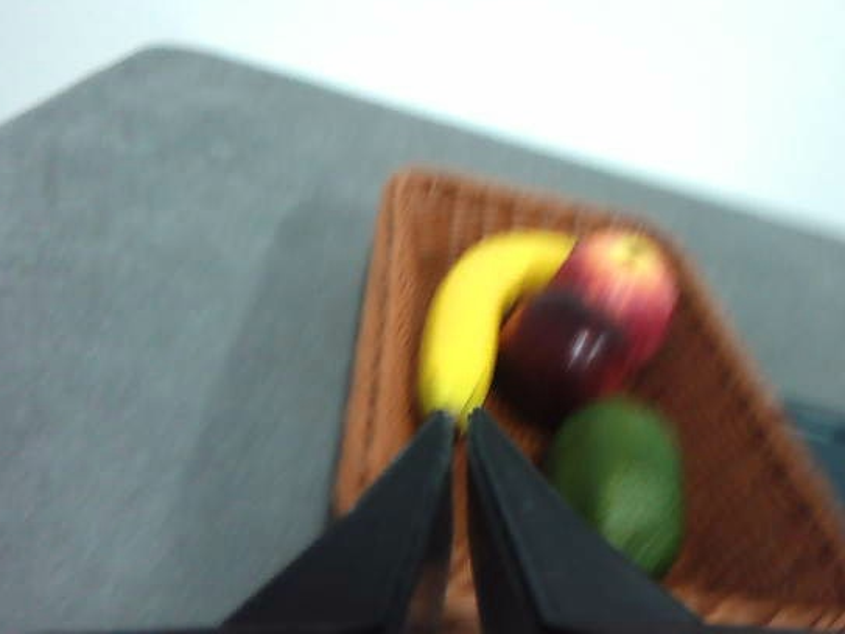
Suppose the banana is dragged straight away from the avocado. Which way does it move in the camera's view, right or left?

Left.

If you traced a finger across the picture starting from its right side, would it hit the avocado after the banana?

No.

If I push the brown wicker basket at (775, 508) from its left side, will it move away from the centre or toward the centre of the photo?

Away from the centre.

